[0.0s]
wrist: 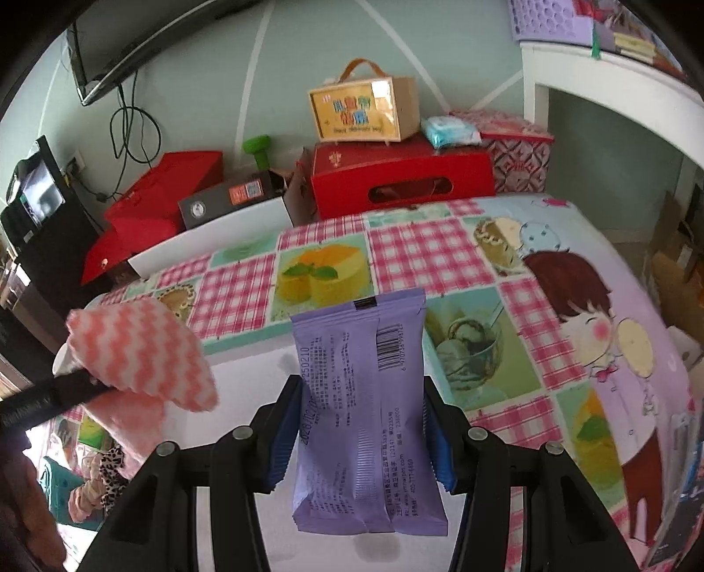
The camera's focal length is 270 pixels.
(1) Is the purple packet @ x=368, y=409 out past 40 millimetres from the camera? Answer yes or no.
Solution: yes
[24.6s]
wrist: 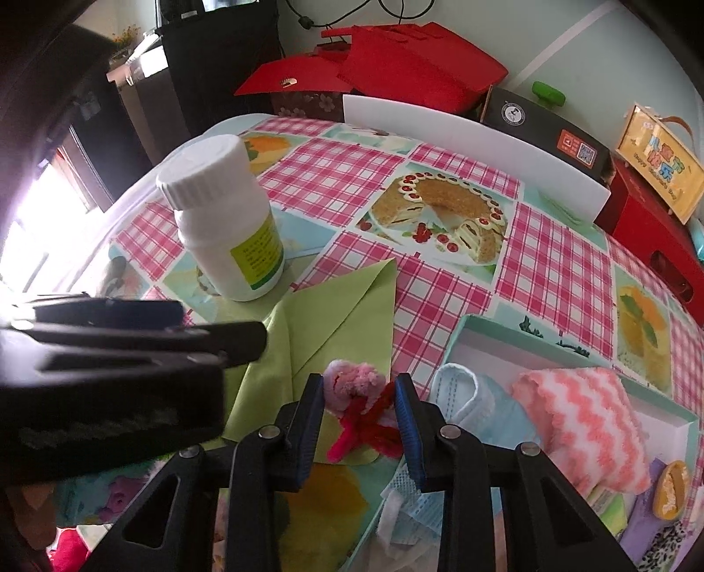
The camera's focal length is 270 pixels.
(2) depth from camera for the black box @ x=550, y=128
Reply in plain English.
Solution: Seen from the camera, the black box @ x=550, y=128 lies at a depth of 206 millimetres.
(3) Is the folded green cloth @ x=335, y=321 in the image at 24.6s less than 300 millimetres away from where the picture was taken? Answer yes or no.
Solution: yes
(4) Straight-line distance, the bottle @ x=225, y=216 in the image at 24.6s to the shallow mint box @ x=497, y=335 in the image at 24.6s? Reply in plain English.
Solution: The estimated distance from the shallow mint box @ x=497, y=335 in the image at 24.6s to the bottle @ x=225, y=216 in the image at 24.6s is 152 millimetres.
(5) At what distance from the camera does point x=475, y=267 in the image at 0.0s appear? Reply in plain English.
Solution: Point x=475, y=267 in the image at 0.0s has a depth from the camera of 267 millimetres.
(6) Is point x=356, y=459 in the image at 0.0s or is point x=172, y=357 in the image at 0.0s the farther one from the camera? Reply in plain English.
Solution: As for point x=356, y=459 in the image at 0.0s and point x=172, y=357 in the image at 0.0s, the farther away is point x=172, y=357 in the image at 0.0s.
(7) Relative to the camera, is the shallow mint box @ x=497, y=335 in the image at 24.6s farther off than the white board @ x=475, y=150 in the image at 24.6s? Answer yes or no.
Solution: no
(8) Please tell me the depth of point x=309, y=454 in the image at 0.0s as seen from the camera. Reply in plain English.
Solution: The camera's distance to point x=309, y=454 in the image at 0.0s comes out to 91 millimetres.
